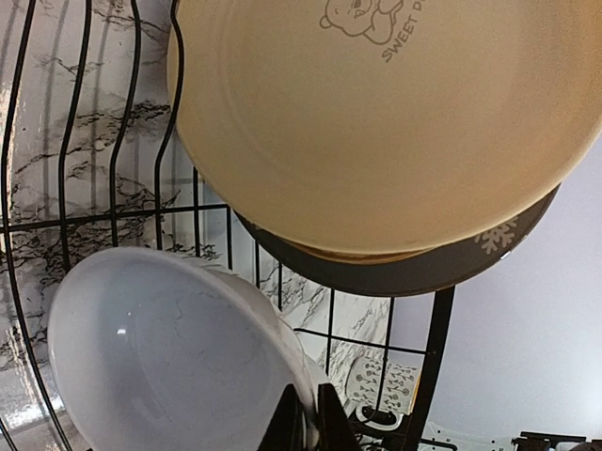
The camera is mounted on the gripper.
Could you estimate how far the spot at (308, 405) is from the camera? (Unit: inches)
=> 3.1 inches from the camera.
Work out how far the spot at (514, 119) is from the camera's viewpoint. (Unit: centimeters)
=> 8.2 centimeters.
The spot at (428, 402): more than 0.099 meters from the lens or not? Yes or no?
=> yes
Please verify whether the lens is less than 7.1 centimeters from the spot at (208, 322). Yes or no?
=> no
